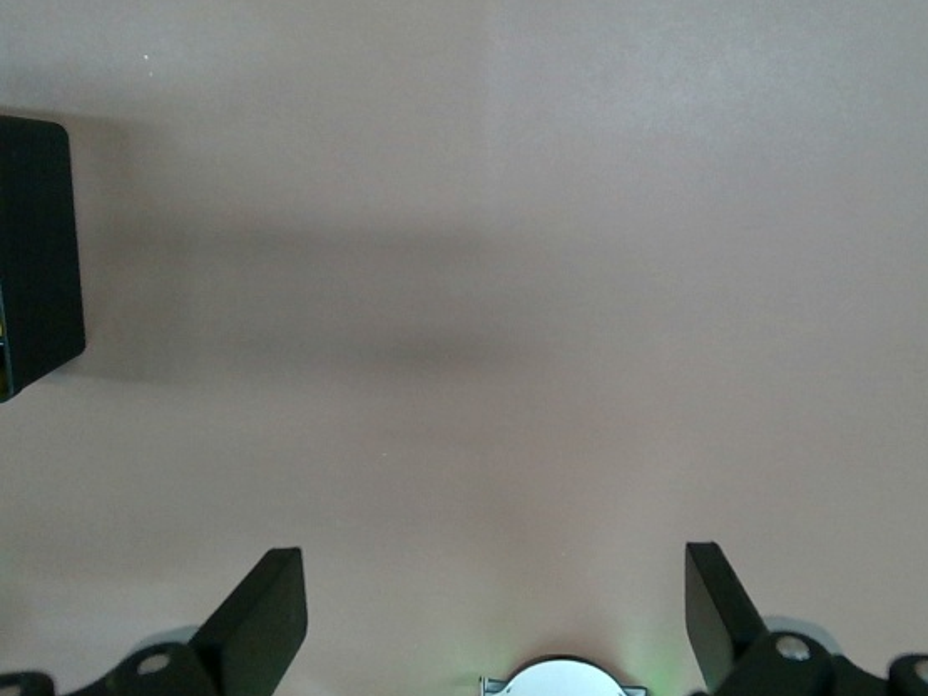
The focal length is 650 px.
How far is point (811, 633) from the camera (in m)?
0.696
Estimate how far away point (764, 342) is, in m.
0.611
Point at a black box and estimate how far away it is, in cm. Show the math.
Position in the image: (42, 327)
Edge pixels: (42, 122), (42, 375)
Apparent span = 375 - 122 = 253 px
True span ≈ 21.8 cm
Depth = focal length * true span / apparent span = 650 * 21.8 / 253 = 56.0 cm
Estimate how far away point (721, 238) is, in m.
0.587
